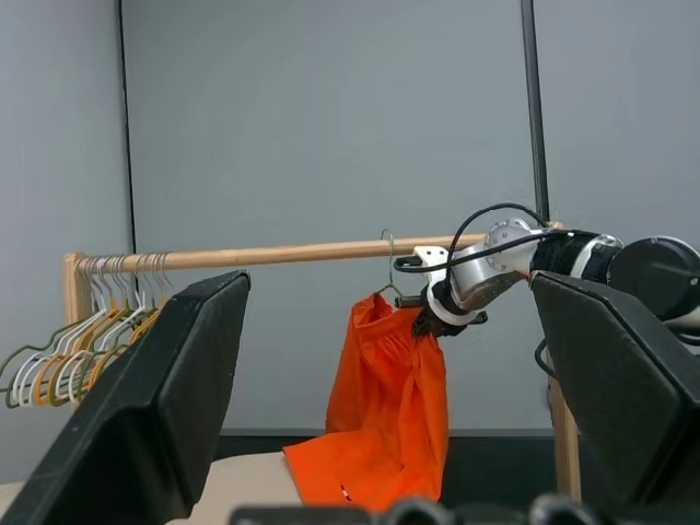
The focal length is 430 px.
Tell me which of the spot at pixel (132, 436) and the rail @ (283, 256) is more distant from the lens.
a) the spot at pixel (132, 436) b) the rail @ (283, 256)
b) the rail @ (283, 256)
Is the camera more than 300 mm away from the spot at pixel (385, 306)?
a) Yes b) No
a) Yes
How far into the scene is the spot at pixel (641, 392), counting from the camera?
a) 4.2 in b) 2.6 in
b) 2.6 in
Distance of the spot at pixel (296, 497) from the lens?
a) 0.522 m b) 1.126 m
a) 0.522 m
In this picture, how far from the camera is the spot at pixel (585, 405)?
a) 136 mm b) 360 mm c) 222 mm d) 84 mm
d) 84 mm
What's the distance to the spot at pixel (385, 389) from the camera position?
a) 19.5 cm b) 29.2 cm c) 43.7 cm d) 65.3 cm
d) 65.3 cm
